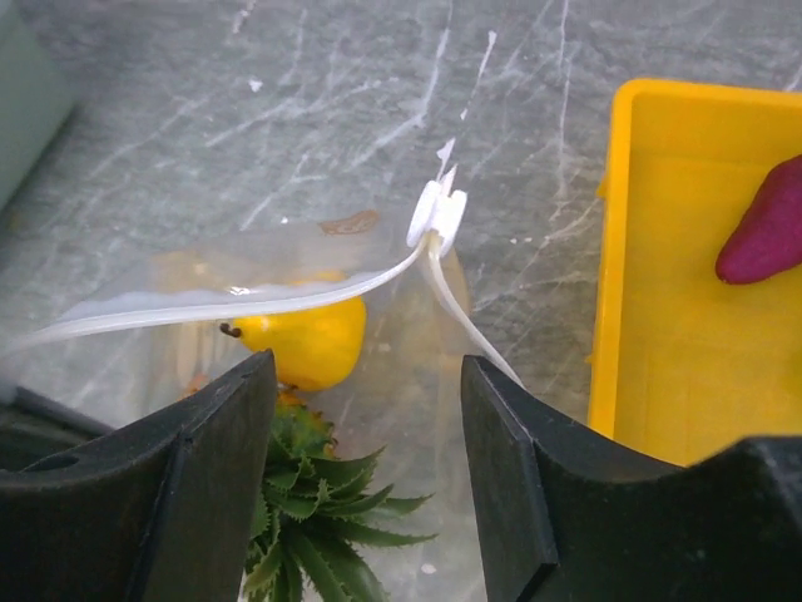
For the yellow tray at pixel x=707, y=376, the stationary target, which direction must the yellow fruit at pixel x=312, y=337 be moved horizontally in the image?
Right.
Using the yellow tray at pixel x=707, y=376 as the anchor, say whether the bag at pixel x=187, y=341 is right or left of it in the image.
Left.
